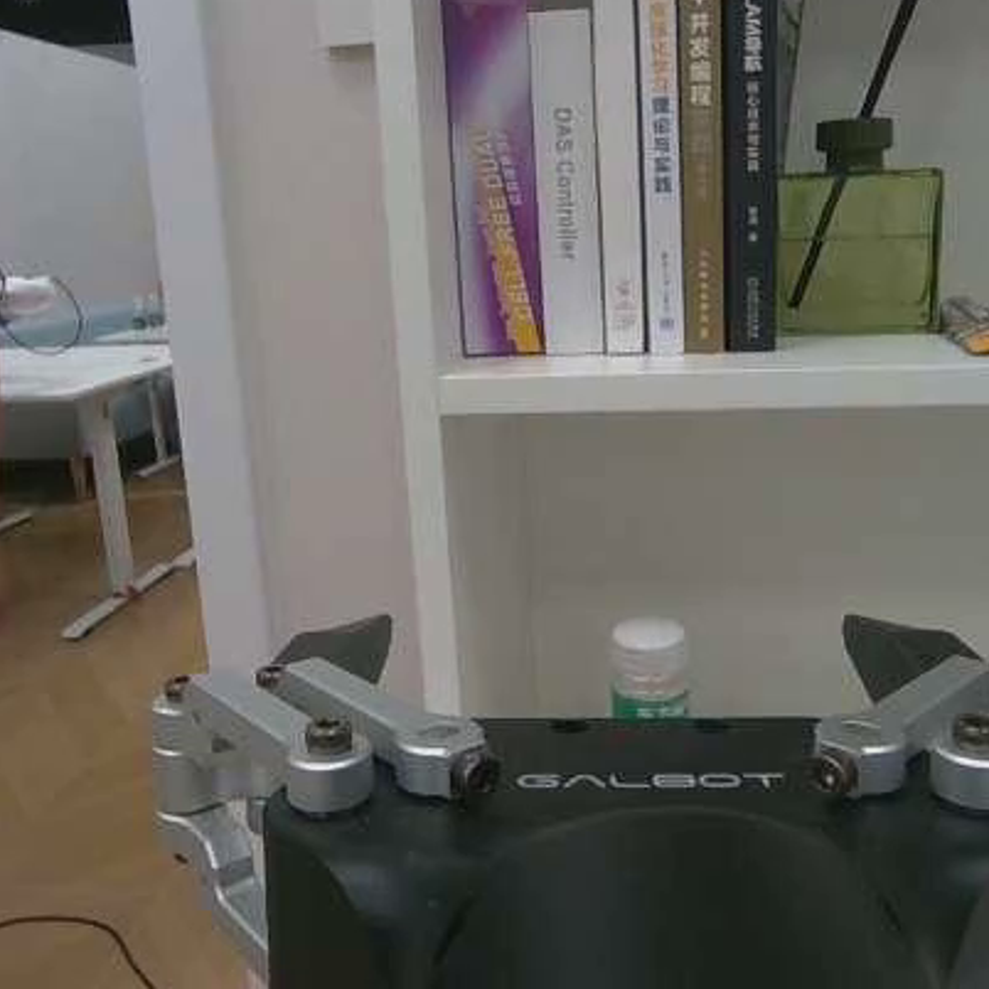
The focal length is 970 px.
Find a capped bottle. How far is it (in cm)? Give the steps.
Pixel: (645, 665)
Edges: (611, 669), (685, 669)
Apparent span = 685 - 611 = 74 px
Actual span ≈ 3.8 cm
Distance from the camera = focal length · actual span / apparent span = 970 · 3.8 / 74 = 49.8 cm
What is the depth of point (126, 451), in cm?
442.6
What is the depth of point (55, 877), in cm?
177.9
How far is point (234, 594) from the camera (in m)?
0.751
